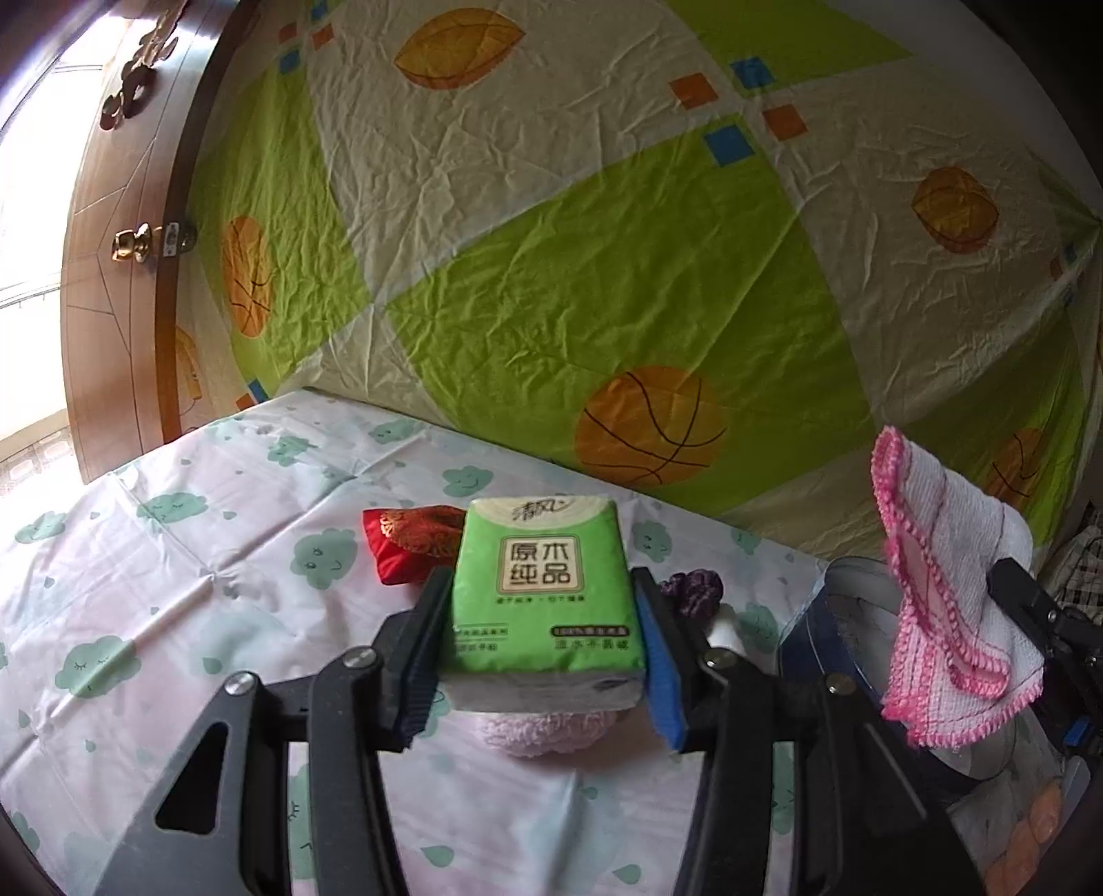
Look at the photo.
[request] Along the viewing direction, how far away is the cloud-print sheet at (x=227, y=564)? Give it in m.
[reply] 0.22 meters
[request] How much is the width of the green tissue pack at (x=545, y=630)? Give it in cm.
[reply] 5 centimeters
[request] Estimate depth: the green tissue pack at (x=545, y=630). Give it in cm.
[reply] 10 centimeters
